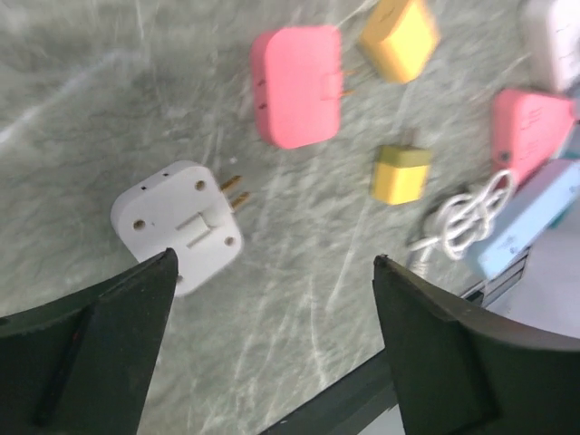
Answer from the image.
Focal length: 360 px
**Question:** For the pink plug to have a smaller x coordinate than the white plug adapter, which way must the x-axis increase across the image: right or left?
**Answer:** Left.

**Question:** If the camera image were accidentally flipped horizontally once, which side of the gripper would the white plug adapter be on, right or left?
**Answer:** Right.

**Question:** Measuring in pixels up from the bottom edge of the photo, is the pink plug at a greater height than the white plug adapter?
**Answer:** Yes.

